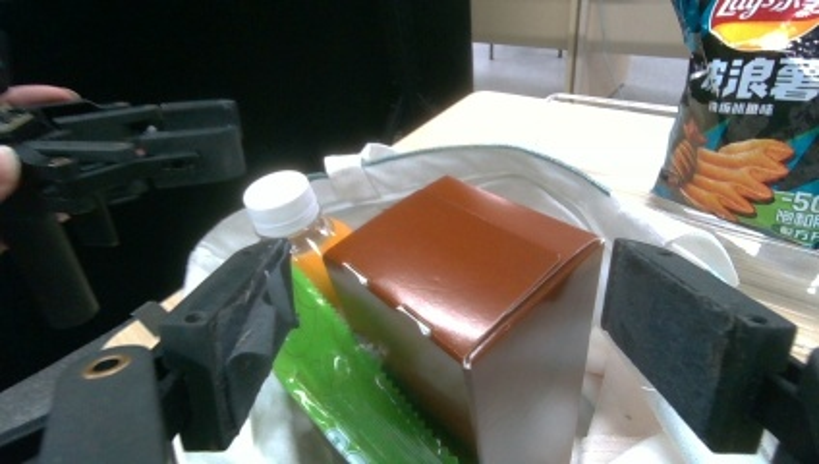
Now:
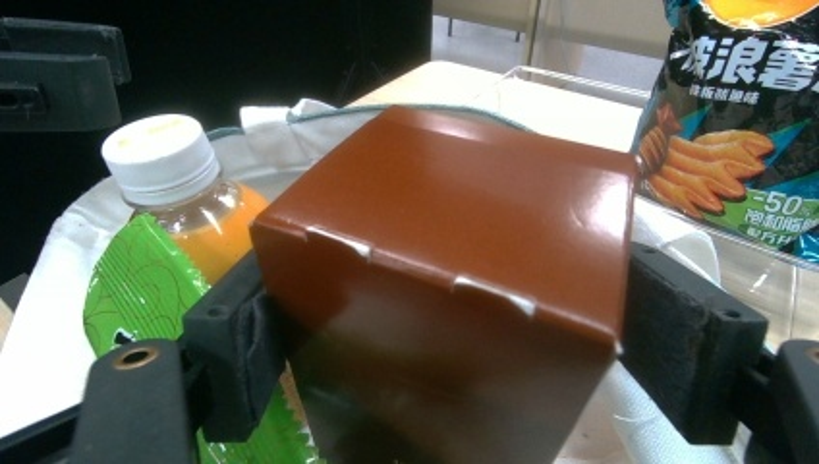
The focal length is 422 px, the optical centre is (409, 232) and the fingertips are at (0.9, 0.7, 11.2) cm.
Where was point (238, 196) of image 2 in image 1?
[331, 227]
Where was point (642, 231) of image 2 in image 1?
[649, 233]
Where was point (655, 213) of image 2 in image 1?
[660, 219]
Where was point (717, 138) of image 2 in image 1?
[740, 147]
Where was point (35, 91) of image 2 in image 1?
[196, 156]
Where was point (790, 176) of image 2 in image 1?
[814, 177]
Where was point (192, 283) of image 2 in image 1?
[316, 301]
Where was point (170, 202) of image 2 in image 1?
[288, 234]
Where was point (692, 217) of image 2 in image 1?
[728, 220]
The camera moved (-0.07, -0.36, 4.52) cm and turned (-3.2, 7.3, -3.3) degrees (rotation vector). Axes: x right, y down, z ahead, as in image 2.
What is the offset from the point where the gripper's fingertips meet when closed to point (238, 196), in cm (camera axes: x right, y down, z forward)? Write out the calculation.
Match in image 1: (331, 227)
Lens distortion: small
With the camera's turn undone = (331, 227) rotated by (3.2, -7.3, 3.3) degrees = (275, 197)
Shift in x = 275 - 238 = 37 px
Pixels from centre = 275 - 409 = -134 px
Depth = (focal length * move right - pixels from centre * move ahead) / shift = (422 * (-0.07) - (-134) * 4.52) / 37 = (-29.54 - (-605.68)) / 37 = 576.14 / 37 = 15.6 cm
Right of the camera = (x - centre x) * depth / focal length = (238 - 409) * 15.6 / 422 = -6.3 cm
Down from the camera = (y - centre y) * depth / focal length = (196 - 232) * 15.6 / 422 = -1.3 cm
Offset = (right, down, depth) - fingertips = (-6.3, -1.3, 15.6) - (0.9, 0.7, 11.2) = (-7.2, -2.0, 4.4) cm
Between the fingers? no
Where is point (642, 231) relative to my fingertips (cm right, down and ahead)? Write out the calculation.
Match in image 1: (649, 233)
Lens distortion: small
With the camera's turn undone = (649, 233) rotated by (3.2, -7.3, 3.3) degrees = (583, 222)
Shift in x = 583 - 642 = -59 px
Pixels from centre = 583 - 409 = 174 px
Depth = (focal length * move right - pixels from centre * move ahead) / shift = (422 * (-0.07) - 174 * 4.52) / (-59) = (-29.54 - 786.48) / (-59) = -816.02 / (-59) = 13.8 cm
Right of the camera = (x - centre x) * depth / focal length = (642 - 409) * 13.8 / 422 = 7.6 cm
Down from the camera = (y - centre y) * depth / focal length = (231 - 232) * 13.8 / 422 = 0.0 cm
Offset = (right, down, depth) - fingertips = (7.6, 0.0, 13.8) - (0.9, 0.7, 11.2) = (6.7, -0.7, 2.6) cm
Between the fingers? no
